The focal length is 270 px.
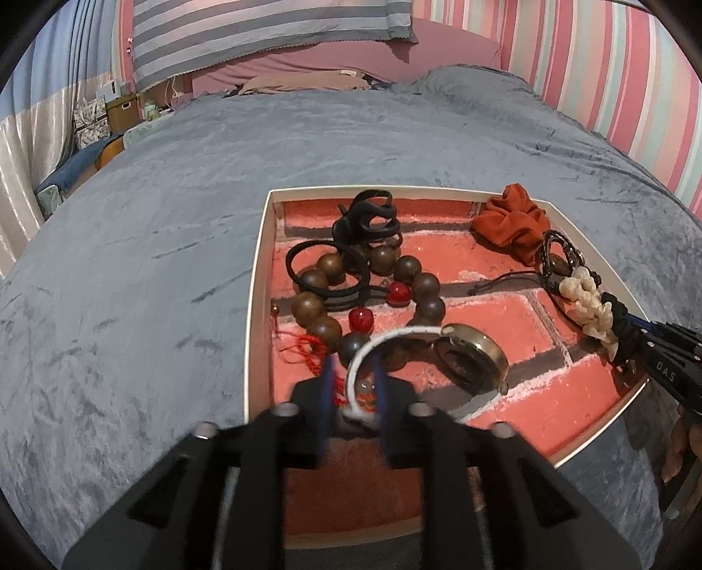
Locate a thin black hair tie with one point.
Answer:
(316, 272)

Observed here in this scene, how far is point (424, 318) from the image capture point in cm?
15.4

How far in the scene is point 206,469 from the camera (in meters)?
0.049

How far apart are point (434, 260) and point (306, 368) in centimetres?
13.4

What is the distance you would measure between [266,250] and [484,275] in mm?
172

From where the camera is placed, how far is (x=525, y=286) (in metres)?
0.201

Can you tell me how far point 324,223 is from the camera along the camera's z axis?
23.6 centimetres

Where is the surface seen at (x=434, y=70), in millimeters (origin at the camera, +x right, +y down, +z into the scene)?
(465, -1222, 1103)

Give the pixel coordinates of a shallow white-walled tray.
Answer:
(262, 281)

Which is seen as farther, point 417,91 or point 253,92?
point 417,91

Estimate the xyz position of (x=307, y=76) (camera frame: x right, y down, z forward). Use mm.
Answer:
(-239, -1128, 1108)

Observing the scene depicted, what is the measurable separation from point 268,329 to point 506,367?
13.0 centimetres

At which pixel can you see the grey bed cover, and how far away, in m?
[132,272], 0.186 m

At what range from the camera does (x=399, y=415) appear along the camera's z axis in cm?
7.8

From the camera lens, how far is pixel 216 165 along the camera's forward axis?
1.135 ft

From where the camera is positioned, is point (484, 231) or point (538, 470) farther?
point (484, 231)

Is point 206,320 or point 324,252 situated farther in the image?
point 324,252

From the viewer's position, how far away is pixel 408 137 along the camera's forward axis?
463 millimetres

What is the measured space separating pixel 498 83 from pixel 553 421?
1.601m

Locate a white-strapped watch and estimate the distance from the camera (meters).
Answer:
(476, 355), 0.115 meters

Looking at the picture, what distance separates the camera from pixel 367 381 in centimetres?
11.8
